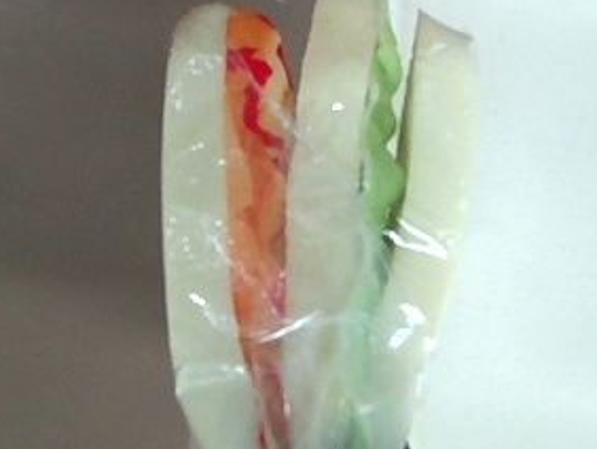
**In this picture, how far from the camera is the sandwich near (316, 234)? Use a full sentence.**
Looking through the camera, the sandwich near (316, 234) is about 120 millimeters away.

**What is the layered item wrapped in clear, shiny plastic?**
A sandwich, possibly a toy one

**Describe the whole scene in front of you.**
A sandwich in clear, glossy wrap stands upright in the middle of your view, with its layers running vertically. Three pale slices enclose an orange-and-red filling on the left and a wavy green layer on the right. The background is plain, dark greyish-brown on the left and bright whitish on the right.

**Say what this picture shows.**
A close-up of a plastic-wrapped sandwich with three pale slices, an orange-and-red filling and a wavy green layer.

